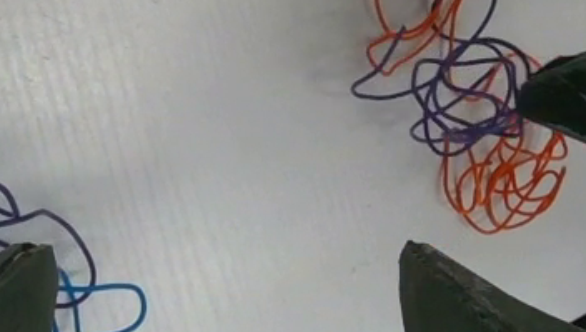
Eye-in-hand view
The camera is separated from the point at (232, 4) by 28.0 centimeters.
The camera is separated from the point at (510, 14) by 35.4 centimeters.
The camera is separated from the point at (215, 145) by 28.3 centimeters.
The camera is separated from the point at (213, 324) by 29.1 centimeters.
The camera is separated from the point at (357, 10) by 30.9 centimeters.
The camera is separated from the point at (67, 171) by 25.4 centimeters.
